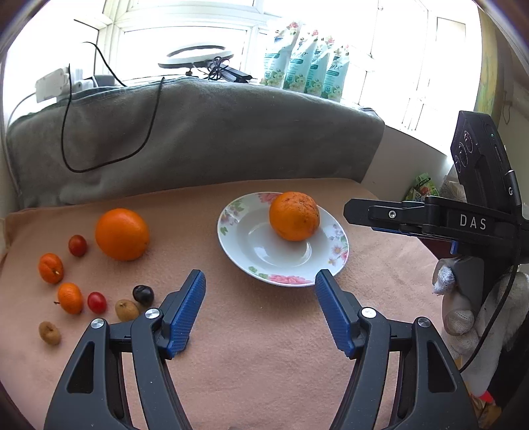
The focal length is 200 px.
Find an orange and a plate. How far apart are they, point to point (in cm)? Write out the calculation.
Orange: at (121, 233), depth ≈ 19.3 cm
Plate: at (334, 261), depth ≈ 24.0 cm
Gap across the image ≈ 25.4 cm
Depth gap = 24.0 - 19.3 = 4.7 cm
Distance = √(gap across the image² + depth gap²) = √(25.4² + 4.7²) = 25.8 cm
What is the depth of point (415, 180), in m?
0.613
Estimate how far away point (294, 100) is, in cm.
29.9
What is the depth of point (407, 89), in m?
1.121
